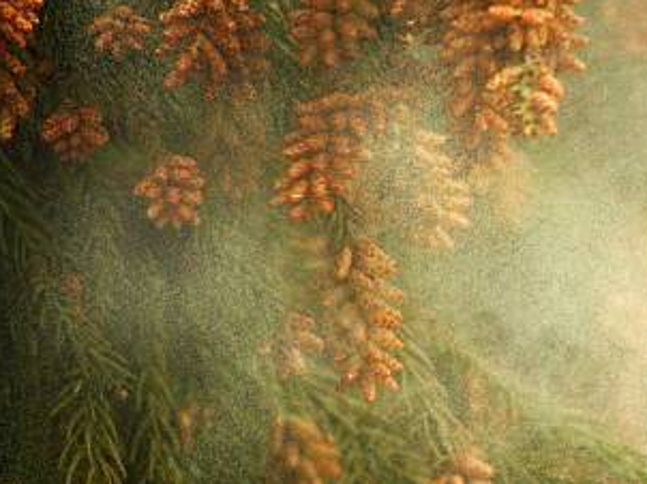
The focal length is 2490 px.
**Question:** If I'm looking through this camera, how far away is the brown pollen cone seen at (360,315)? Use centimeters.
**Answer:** 53.3 centimeters.

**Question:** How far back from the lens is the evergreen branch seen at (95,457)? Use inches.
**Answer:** 21.0 inches.

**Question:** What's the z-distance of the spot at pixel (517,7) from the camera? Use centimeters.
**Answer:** 52.0 centimeters.

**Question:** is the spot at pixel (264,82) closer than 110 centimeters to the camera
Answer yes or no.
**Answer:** Yes.

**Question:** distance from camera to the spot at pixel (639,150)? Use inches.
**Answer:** 22.3 inches.

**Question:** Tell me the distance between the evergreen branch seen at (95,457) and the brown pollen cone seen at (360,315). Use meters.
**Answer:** 0.064 meters.

